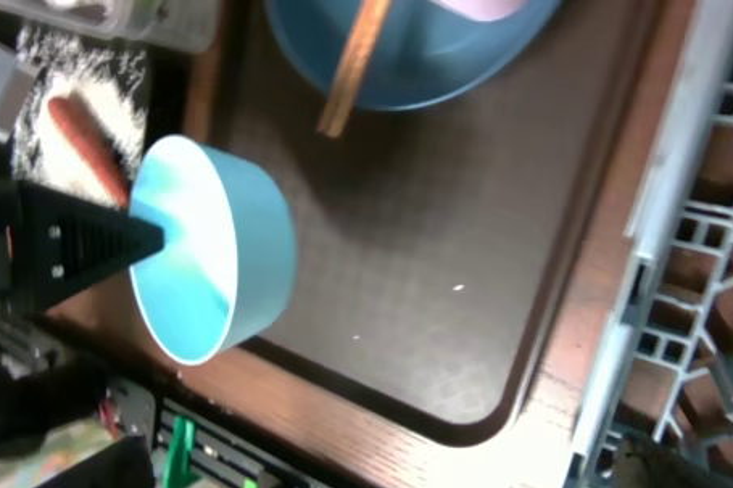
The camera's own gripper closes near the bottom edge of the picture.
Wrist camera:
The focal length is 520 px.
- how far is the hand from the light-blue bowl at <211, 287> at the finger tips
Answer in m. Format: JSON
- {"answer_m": 0.257}
